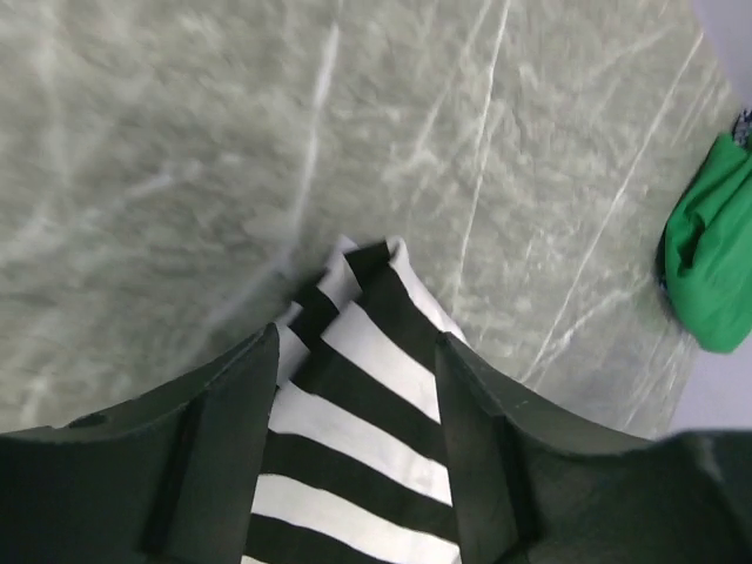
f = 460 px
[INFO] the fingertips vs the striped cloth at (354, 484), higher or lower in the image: higher
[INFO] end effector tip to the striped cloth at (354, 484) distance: 0.109 metres
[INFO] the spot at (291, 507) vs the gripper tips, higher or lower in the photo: lower
